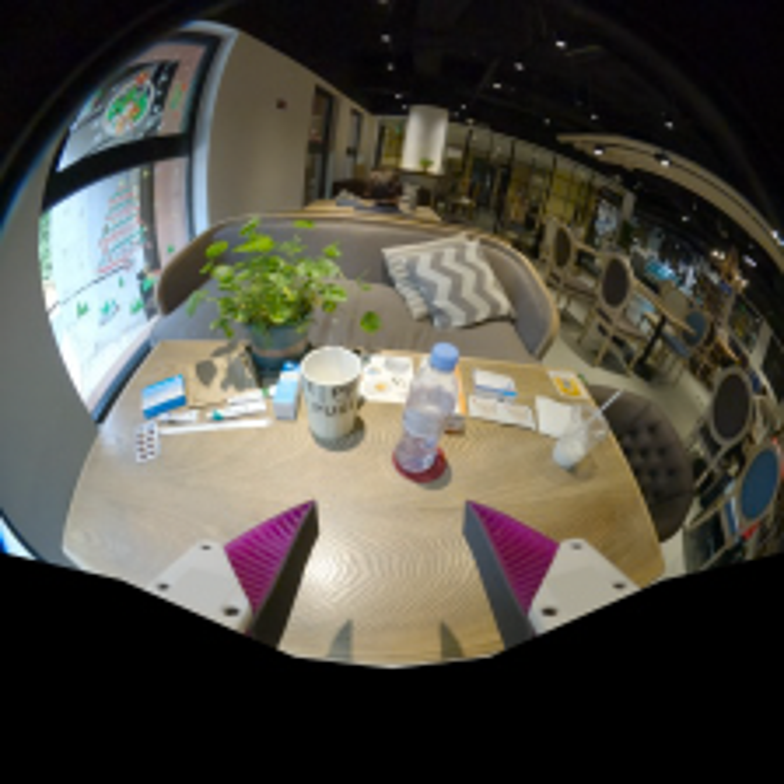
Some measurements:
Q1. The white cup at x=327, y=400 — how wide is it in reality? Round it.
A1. 0.07 m

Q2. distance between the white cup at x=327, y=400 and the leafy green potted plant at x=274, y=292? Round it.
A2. 0.22 m

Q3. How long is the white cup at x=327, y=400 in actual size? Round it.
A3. 0.15 m

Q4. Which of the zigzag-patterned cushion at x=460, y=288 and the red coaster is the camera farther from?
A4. The zigzag-patterned cushion

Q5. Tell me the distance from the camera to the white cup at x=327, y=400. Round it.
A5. 0.43 m

